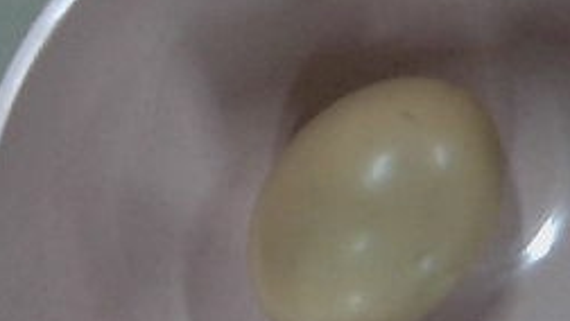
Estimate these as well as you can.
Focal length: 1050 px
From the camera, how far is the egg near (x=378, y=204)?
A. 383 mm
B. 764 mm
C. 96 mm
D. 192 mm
D
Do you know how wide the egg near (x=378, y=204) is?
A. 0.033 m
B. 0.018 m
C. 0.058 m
C
